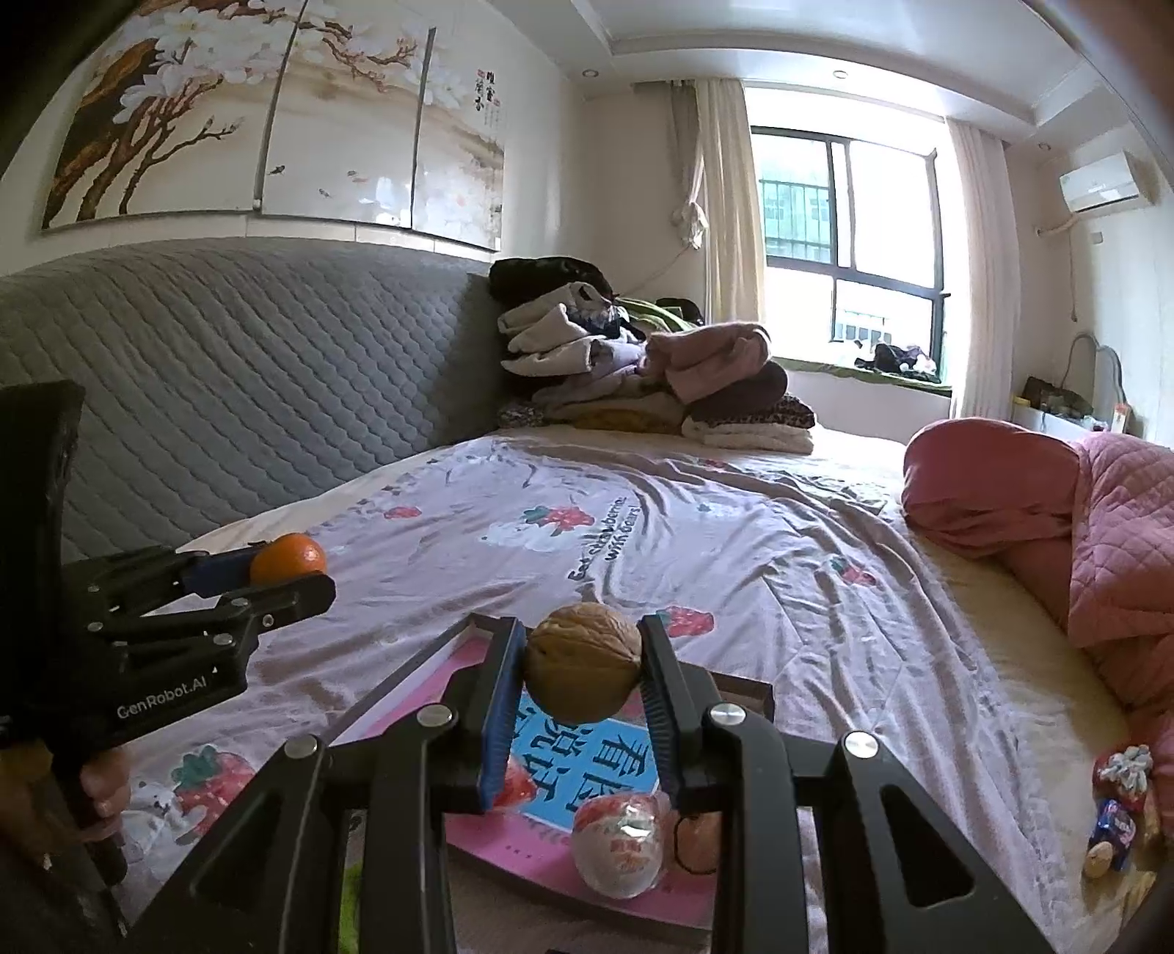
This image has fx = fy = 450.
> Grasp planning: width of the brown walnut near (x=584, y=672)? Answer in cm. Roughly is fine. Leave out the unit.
3
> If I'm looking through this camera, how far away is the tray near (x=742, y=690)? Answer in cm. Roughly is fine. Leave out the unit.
35
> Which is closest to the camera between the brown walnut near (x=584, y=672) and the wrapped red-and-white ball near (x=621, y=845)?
brown walnut
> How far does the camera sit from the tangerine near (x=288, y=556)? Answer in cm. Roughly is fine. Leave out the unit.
16
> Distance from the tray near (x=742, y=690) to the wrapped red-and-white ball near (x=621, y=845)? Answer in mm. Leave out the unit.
196
